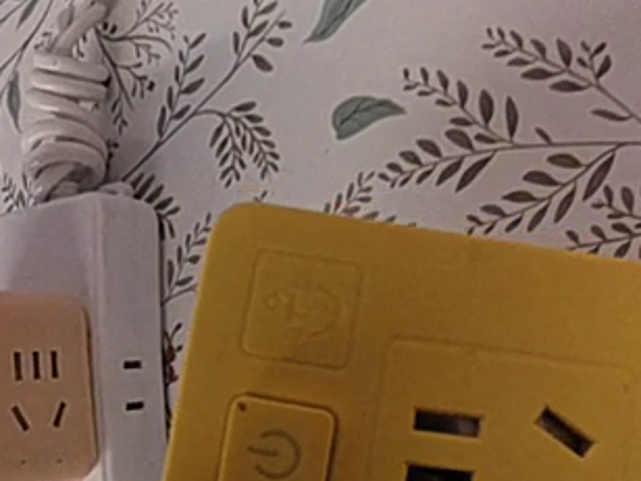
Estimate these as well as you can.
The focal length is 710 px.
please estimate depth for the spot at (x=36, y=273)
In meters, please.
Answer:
I'd estimate 0.226 m.
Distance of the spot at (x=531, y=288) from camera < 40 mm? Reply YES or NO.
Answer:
NO
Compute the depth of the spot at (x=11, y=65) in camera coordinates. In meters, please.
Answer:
0.317 m or so.
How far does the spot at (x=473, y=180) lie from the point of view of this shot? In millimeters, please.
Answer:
Roughly 174 mm.
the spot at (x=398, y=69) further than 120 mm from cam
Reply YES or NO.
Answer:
YES
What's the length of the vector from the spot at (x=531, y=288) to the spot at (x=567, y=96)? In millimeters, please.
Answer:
About 95 mm.
